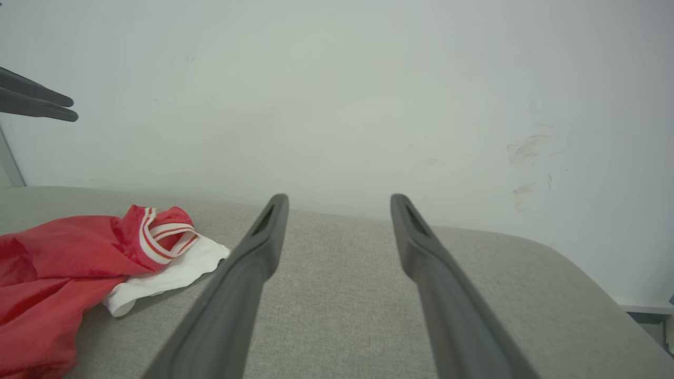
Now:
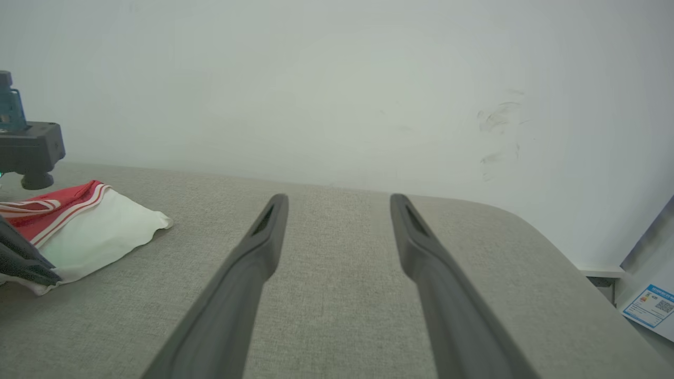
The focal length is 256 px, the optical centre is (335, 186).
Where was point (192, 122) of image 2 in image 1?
[236, 156]
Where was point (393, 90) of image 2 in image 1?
[422, 126]
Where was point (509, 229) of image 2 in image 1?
[545, 264]
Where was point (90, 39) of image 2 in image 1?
[152, 86]
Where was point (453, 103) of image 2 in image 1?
[482, 138]
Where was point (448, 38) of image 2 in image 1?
[475, 78]
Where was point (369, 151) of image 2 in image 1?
[400, 183]
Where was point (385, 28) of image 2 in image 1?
[414, 71]
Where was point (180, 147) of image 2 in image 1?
[224, 179]
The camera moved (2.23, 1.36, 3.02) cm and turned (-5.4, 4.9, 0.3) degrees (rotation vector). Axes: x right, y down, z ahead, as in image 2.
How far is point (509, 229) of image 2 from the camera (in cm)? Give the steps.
Same point in image 1: (545, 264)
Lens distortion: small
Without the rotation = (545, 264) rotated by (5.4, -4.9, -0.3) degrees = (507, 233)
Shift in y = 233 - 229 = 4 px, too small to triangulate
Depth by eye ≈ 37.1 cm
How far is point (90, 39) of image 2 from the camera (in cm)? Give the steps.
Same point in image 1: (152, 86)
Lens distortion: too large to triangulate
Depth by eye ≈ 48.9 cm
